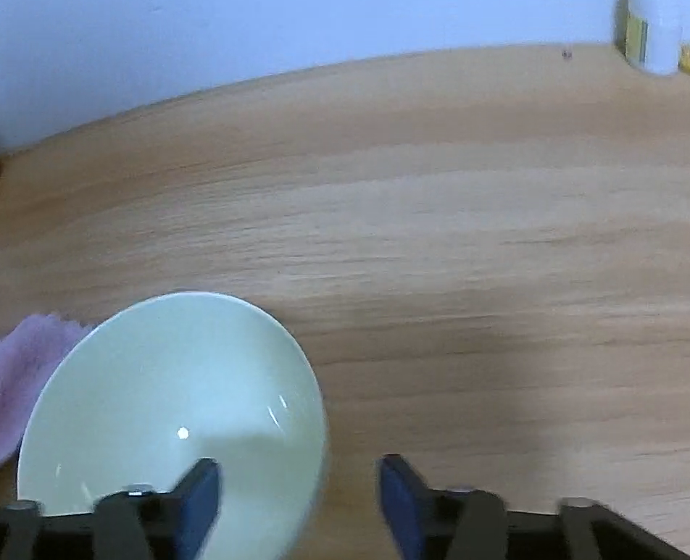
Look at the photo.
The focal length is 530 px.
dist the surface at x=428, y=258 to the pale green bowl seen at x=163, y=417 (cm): 11.9
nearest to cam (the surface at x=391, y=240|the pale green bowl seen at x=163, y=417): pale green bowl seen at x=163, y=417
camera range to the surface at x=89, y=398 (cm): 15.8
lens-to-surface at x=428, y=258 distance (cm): 21.9
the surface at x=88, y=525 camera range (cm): 7.6
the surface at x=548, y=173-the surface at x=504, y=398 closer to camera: surface at x=504, y=398
